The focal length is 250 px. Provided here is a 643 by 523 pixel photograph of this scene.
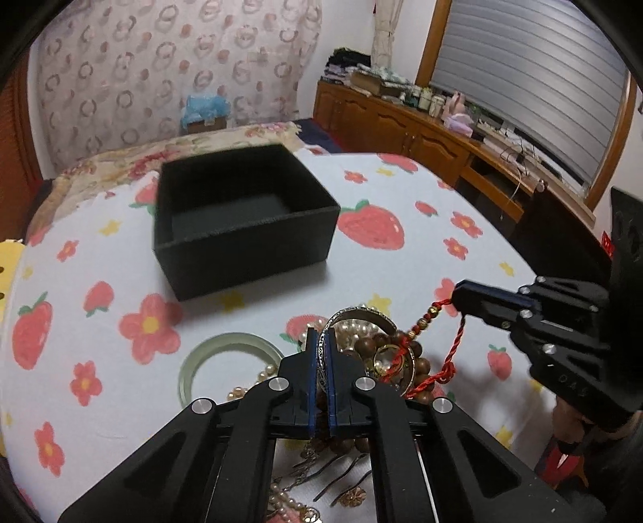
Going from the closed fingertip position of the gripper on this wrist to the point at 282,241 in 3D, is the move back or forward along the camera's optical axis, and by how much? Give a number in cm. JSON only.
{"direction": "forward", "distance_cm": 3.8}

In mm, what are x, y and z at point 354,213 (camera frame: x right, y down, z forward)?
(37, -66, 267)

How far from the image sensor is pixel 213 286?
168mm

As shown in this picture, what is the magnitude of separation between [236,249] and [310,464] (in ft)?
0.458

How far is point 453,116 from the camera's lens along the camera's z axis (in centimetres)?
104.5

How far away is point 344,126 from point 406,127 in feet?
2.060

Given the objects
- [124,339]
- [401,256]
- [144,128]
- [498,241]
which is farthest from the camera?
[144,128]

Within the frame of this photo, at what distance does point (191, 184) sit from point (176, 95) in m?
1.894

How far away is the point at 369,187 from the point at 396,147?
51.73 inches

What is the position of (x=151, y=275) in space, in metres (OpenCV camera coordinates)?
(-0.142, 0.002, 0.172)

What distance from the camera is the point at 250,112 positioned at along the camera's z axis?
1669 millimetres

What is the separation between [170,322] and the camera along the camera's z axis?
0.151 metres

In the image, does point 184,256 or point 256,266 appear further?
point 256,266

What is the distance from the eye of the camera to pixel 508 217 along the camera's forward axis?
959 millimetres

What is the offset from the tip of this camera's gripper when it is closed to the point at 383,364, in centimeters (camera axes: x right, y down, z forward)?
(3.8, 2.0, 0.8)

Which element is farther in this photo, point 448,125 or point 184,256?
point 448,125

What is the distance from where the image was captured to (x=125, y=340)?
0.132 m

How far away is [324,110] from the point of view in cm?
183.2

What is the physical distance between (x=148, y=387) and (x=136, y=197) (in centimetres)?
23.4

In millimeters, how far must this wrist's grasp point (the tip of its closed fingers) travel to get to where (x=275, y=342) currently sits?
44

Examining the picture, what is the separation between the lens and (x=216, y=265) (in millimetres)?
154

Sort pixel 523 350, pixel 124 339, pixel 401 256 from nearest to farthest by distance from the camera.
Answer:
pixel 523 350, pixel 124 339, pixel 401 256

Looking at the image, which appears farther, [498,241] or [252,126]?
[252,126]

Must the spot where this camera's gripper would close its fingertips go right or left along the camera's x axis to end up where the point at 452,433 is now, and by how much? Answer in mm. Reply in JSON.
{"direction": "right", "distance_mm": 38}

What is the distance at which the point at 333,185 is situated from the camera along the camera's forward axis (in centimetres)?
30.0

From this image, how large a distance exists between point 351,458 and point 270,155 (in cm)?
27.1

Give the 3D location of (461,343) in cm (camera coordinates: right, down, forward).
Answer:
(11.9, 6.0, 18.0)
